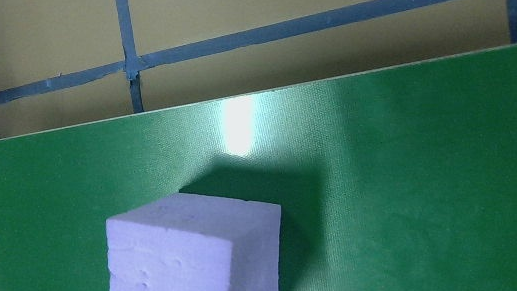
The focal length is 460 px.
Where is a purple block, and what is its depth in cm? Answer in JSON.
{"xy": [194, 257], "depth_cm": 18.8}
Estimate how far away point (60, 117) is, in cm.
35.9
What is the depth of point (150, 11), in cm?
32.0
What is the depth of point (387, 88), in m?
0.202
